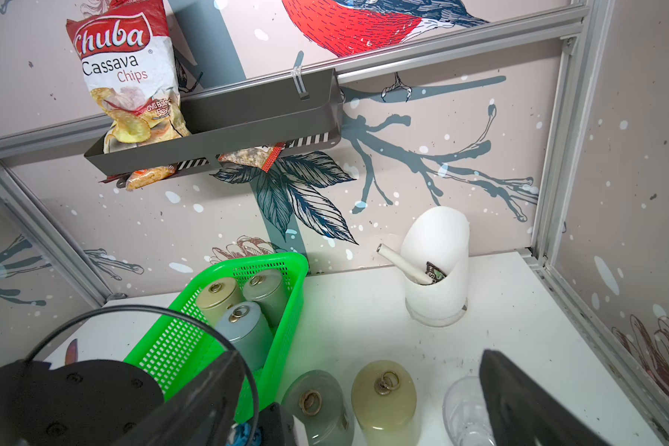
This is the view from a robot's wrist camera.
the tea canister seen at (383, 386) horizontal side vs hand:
right
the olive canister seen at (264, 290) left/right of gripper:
left
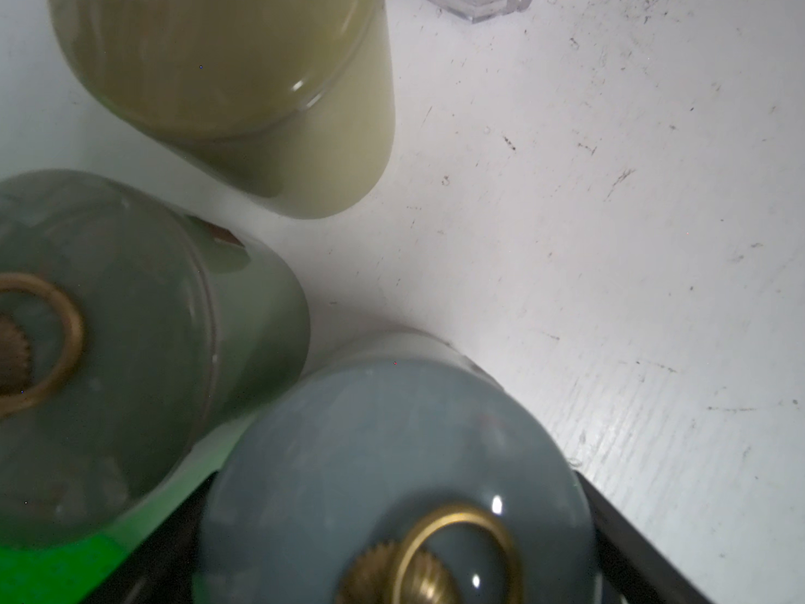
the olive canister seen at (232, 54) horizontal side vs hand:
left
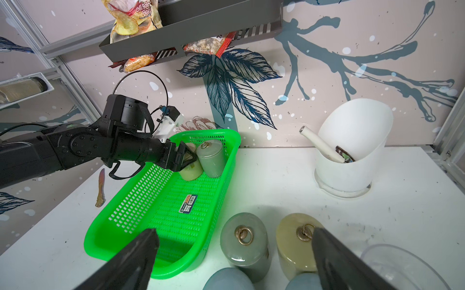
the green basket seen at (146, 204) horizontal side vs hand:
left
